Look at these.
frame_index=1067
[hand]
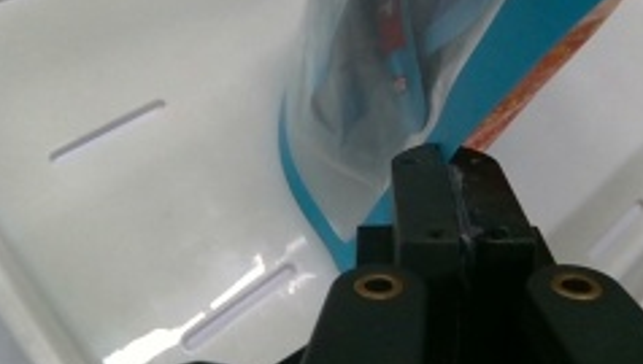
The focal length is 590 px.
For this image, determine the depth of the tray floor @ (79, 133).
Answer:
17.4 cm.
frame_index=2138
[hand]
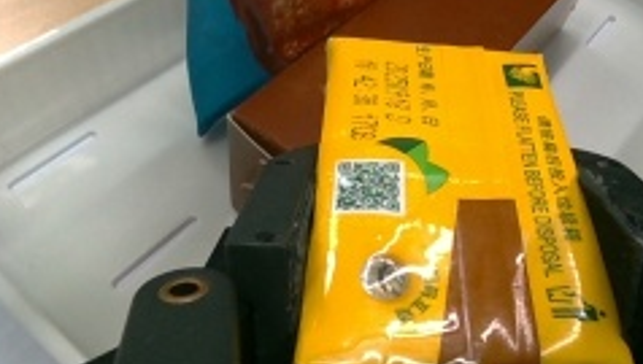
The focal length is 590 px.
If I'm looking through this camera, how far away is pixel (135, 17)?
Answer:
22.9 cm.
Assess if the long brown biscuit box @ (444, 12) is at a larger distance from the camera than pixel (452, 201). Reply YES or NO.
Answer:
YES.
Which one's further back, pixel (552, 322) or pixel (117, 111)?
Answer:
Pixel (117, 111).
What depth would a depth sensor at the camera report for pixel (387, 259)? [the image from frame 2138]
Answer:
7.4 cm.
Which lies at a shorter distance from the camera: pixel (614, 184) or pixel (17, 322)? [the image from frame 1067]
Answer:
Pixel (17, 322).
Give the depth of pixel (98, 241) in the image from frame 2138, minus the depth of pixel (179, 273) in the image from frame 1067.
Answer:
4.6 cm.
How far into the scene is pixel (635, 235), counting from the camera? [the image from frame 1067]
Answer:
19.3 cm.
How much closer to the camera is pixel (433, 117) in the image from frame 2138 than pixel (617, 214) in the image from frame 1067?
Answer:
10.2 cm.
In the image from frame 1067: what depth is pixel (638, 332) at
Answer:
6.1 cm.
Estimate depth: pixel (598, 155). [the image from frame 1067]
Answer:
20.5 cm.
